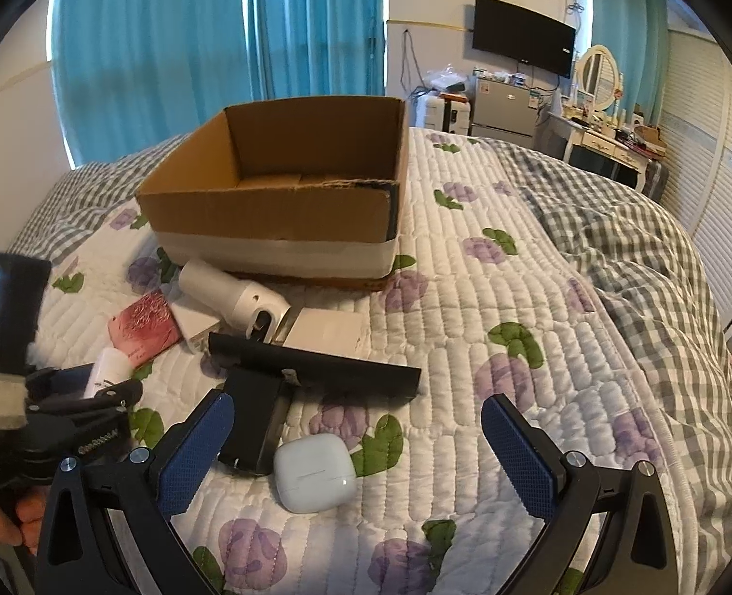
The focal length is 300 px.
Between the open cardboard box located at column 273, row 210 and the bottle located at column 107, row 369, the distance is 7.3 inches.
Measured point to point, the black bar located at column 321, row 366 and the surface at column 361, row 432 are 2.0 inches apart.
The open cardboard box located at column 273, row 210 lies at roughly 7.3 inches from the camera.
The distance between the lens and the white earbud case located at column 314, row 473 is 5.8 inches.
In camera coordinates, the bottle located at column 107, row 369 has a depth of 6.5 inches.
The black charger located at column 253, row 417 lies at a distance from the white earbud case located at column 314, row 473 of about 1.9 inches.
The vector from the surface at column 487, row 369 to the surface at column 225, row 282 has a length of 8.2 inches.
